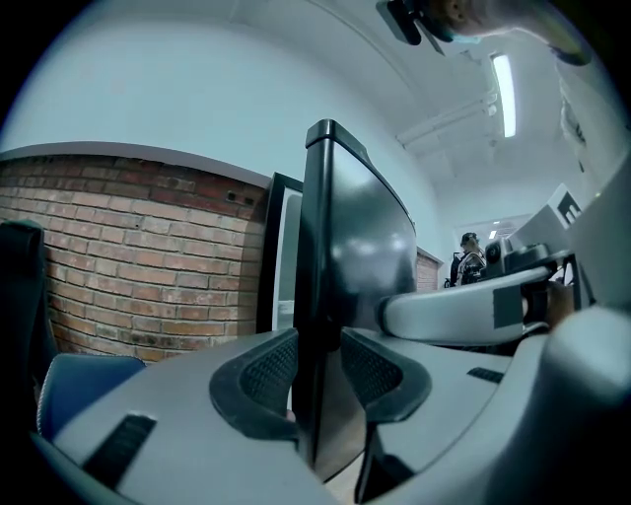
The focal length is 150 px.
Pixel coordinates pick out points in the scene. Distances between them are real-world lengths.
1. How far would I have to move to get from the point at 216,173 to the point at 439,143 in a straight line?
I get 2.852 m.
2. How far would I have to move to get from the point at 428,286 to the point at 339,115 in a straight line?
I get 2.385 m.
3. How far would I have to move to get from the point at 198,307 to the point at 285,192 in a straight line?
I get 0.535 m.
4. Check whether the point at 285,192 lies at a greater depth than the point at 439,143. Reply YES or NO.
NO
